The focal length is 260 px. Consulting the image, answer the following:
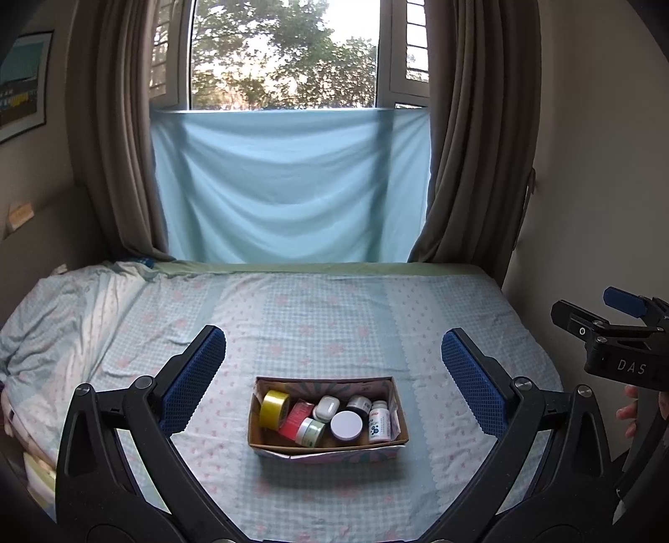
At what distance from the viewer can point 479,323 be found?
2.514ft

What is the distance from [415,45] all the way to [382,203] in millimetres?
767

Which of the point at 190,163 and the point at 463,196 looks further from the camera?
the point at 190,163

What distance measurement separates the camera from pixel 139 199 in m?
0.86

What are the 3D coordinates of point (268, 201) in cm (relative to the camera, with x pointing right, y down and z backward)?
(-29.9, -24.8, -113.0)

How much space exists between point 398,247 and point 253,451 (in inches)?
43.73

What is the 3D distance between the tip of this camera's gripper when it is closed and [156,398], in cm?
9.2

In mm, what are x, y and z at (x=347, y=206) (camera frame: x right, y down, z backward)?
(62, -227, -1160)

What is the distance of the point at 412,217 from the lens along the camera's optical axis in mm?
1203

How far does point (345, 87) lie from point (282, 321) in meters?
0.96

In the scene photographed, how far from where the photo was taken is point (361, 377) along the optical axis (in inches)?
24.72

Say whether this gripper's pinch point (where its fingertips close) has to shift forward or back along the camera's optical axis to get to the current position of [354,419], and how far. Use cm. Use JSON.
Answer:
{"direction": "forward", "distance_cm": 34.9}

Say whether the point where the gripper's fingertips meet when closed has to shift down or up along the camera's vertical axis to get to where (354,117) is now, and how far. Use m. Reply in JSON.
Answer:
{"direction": "up", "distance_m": 0.610}

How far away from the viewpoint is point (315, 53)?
0.83 m

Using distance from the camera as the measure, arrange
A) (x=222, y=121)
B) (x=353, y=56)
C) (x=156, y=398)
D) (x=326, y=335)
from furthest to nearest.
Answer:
1. (x=222, y=121)
2. (x=353, y=56)
3. (x=326, y=335)
4. (x=156, y=398)

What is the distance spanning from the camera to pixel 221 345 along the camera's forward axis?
11.0cm

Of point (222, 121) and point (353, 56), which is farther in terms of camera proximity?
point (222, 121)

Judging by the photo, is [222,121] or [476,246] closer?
[222,121]

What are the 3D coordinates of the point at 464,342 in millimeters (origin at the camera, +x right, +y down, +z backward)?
(57, 38, -98)

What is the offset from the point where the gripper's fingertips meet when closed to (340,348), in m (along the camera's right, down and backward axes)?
(0.019, 0.232, -0.577)

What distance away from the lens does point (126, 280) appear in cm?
77.4

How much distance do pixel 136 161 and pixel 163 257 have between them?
0.49 m

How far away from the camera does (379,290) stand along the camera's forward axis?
922mm

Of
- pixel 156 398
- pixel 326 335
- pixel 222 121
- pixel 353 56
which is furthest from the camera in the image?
pixel 222 121

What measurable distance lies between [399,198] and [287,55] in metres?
0.83

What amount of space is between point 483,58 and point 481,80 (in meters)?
0.10

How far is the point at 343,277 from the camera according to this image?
38.44 inches
